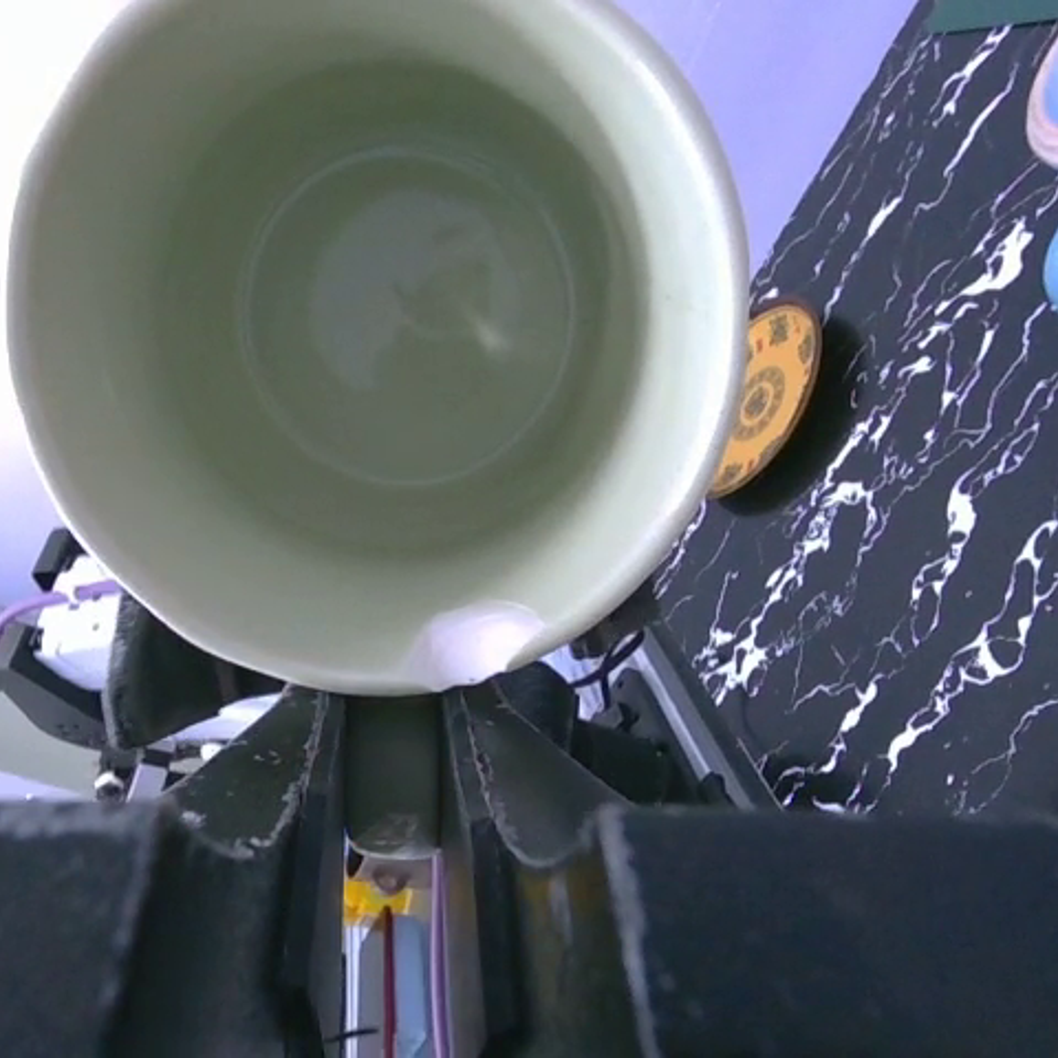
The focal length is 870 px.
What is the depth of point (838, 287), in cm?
56.9
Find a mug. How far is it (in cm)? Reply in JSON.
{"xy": [380, 285], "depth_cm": 13.9}
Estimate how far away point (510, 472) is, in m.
0.14
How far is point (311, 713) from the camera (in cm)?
10.4
